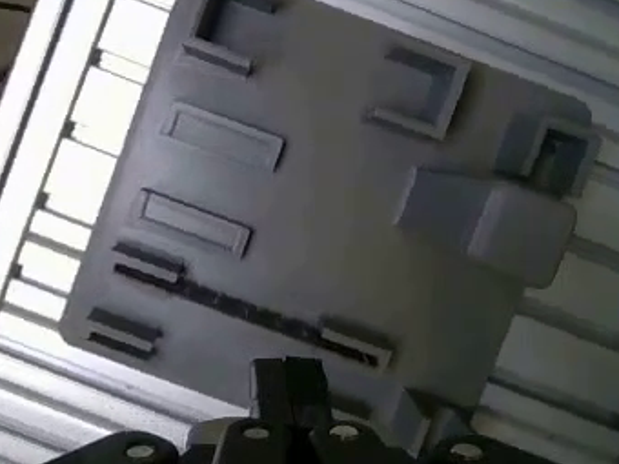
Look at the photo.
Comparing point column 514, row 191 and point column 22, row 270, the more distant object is point column 22, row 270.
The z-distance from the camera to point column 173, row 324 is 36.5 cm.
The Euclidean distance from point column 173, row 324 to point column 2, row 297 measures 9.2 cm.
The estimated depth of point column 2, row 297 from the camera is 36.5 cm.
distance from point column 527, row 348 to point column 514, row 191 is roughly 18.2 cm
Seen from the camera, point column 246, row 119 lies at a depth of 35.6 cm.
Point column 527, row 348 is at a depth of 39.4 cm.
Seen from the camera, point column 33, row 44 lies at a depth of 34.8 cm.
